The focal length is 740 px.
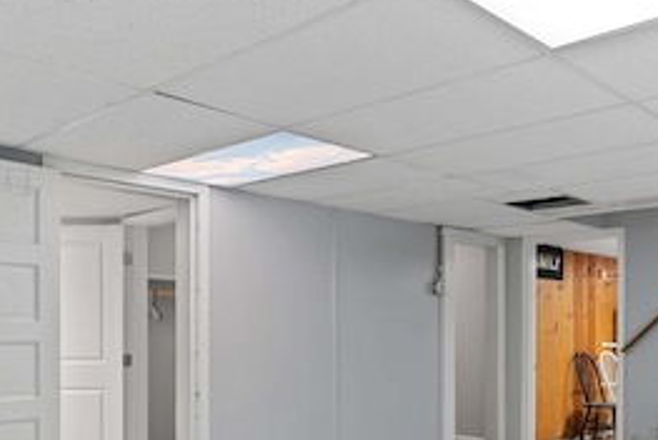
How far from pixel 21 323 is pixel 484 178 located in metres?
2.79

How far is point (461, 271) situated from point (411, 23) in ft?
22.5

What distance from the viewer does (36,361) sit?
12.8ft

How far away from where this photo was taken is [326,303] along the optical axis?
5.63 m

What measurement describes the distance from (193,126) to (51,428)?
5.93 feet

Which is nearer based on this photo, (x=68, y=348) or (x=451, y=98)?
(x=451, y=98)

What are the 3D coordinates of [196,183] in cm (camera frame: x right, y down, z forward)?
(-85, -20, 493)

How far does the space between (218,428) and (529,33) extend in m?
3.38

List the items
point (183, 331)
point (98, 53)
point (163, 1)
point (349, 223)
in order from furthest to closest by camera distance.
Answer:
point (349, 223) > point (183, 331) > point (98, 53) > point (163, 1)

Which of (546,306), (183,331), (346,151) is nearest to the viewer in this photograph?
(346,151)

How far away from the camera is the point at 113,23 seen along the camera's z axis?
7.93ft

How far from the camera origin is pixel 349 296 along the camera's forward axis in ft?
19.1

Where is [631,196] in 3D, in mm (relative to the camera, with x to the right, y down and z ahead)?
(2163, -149, 5212)

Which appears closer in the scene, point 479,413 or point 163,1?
point 163,1

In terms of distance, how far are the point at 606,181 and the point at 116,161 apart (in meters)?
2.98

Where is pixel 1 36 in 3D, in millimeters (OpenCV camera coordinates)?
(-1036, -561, 2543)

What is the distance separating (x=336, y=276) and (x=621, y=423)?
307 centimetres

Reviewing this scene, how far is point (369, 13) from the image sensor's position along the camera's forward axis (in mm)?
2314

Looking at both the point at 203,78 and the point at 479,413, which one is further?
the point at 479,413

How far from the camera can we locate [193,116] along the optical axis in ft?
11.1

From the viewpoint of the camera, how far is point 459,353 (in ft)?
28.4

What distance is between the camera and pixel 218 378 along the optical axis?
15.9 feet

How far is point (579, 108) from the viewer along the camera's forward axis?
3212mm
